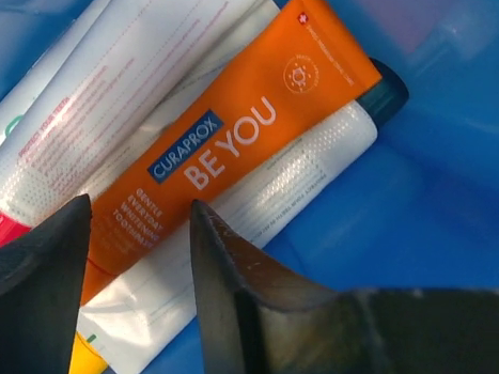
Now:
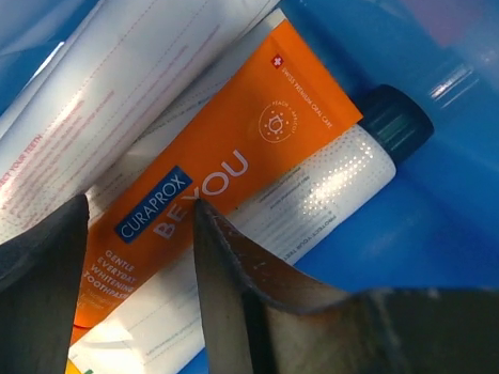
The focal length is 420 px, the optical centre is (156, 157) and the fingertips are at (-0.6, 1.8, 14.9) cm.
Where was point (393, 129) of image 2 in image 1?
[375, 96]
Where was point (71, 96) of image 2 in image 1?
[95, 63]
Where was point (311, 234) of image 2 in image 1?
[304, 192]
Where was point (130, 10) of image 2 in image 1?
out of view
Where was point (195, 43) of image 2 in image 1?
[206, 17]
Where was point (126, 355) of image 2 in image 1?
[130, 317]
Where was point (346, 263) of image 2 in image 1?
[340, 214]
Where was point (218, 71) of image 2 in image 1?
[227, 44]
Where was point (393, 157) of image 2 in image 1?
[375, 120]
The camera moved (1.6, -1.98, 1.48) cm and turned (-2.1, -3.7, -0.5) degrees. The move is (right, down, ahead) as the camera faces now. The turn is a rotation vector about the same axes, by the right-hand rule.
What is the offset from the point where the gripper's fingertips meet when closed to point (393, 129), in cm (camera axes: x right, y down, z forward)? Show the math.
In image 1: (375, 96)
Lens distortion: small
Corrected for the turn = (375, 96) rotated by (2.1, 3.7, 0.5) degrees = (413, 80)
Parallax in y = 80 − 129 = -49 px
Pixels from centre = 80 − 157 = -77 px
Depth = (focal length × move down − pixels from centre × move ahead) / parallax = (420 × (-1.98) − (-77) × 1.48) / (-49) = (-831.6 − (-113.96)) / (-49) = -717.64 / (-49) = 14.6 cm
Right of the camera = (x − centre x) × depth / focal length = (393 − 156) × 14.6 / 420 = 8.2 cm
Down from the camera = (y − centre y) × depth / focal length = (129 − 157) × 14.6 / 420 = -1.0 cm
From the fingertips = (right, down, depth) − fingertips = (8.2, -1.0, 14.6) − (-0.6, 1.8, 14.9) = (8.8, -2.8, -0.3) cm
Is that point where the fingertips would close? no
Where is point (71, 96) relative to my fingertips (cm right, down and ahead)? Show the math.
In image 1: (95, 63)
Lens distortion: small
Corrected for the turn = (95, 63) rotated by (2.1, 3.7, 0.5) degrees = (123, 47)
Parallax in x = 123 − 71 = 52 px
Pixels from centre = 123 − 156 = -33 px
Depth = (focal length × move right − pixels from centre × move ahead) / parallax = (420 × 1.6 − (-33) × 1.48) / 52 = (672 − (-48.84)) / 52 = 720.84 / 52 = 13.9 cm
Right of the camera = (x − centre x) × depth / focal length = (71 − 156) × 13.9 / 420 = -2.8 cm
Down from the camera = (y − centre y) × depth / focal length = (96 − 157) × 13.9 / 420 = -2.0 cm
From the fingertips = (right, down, depth) − fingertips = (-2.8, -2.0, 13.9) − (-0.6, 1.8, 14.9) = (-2.2, -3.8, -1.0) cm
Is that point where the fingertips would close? no
